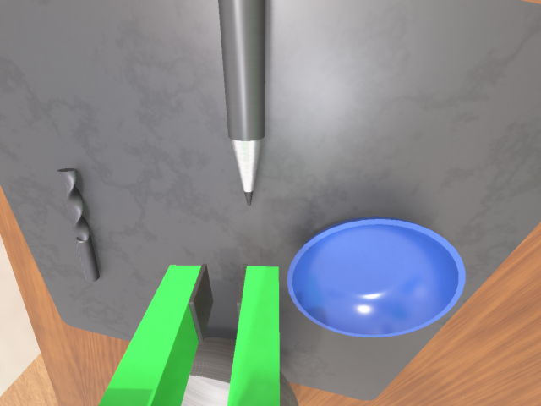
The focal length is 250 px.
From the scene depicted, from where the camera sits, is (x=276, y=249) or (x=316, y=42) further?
(x=276, y=249)

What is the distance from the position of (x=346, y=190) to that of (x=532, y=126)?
8.5 centimetres

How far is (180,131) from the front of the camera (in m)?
0.136

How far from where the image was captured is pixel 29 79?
134 millimetres

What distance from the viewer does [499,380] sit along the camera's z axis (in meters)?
0.206

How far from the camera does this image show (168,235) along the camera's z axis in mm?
177

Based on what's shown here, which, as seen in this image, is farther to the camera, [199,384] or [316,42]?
[199,384]

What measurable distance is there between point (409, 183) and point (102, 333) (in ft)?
1.058

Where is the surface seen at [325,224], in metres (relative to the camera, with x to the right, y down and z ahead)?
(0.034, 0.013, 0.153)

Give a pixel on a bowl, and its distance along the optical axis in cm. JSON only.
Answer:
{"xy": [375, 277], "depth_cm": 16.3}

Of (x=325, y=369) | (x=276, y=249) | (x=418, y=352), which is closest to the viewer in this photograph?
(x=276, y=249)

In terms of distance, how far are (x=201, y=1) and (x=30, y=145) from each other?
141mm

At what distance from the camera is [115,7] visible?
111 millimetres

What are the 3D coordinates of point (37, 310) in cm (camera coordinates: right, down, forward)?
(-24.5, 11.4, 26.0)

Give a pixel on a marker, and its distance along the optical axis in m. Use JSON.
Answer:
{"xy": [244, 82], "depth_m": 0.103}

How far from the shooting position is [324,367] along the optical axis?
234 mm

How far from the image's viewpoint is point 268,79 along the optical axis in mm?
117

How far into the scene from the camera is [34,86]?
0.136 meters

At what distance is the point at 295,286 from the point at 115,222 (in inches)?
5.32
